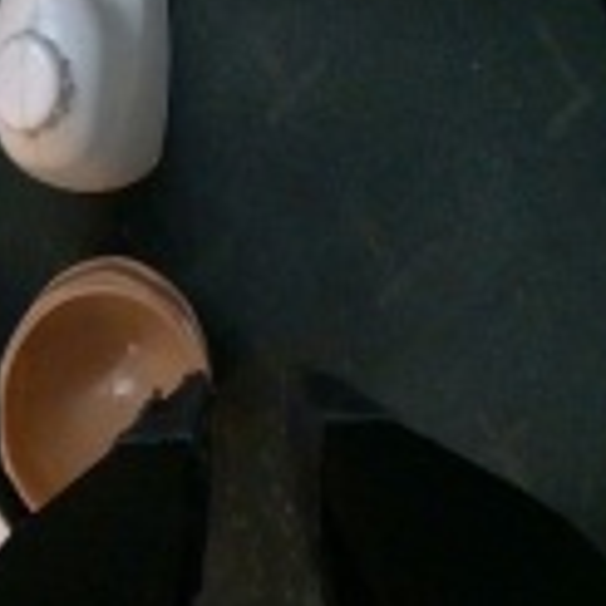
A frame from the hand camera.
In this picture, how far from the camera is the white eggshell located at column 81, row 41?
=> That's 4.7 inches.
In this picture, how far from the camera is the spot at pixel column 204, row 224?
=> That's 7.2 inches.
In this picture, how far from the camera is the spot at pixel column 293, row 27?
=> That's 7.0 inches.
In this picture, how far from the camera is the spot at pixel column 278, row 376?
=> That's 7.4 inches.
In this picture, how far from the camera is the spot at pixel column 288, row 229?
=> That's 7.2 inches.
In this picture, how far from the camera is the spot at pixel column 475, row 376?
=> That's 7.5 inches.
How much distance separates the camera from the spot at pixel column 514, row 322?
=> About 7.4 inches from the camera.
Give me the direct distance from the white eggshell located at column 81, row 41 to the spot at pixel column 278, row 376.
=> Just about 3.4 inches.
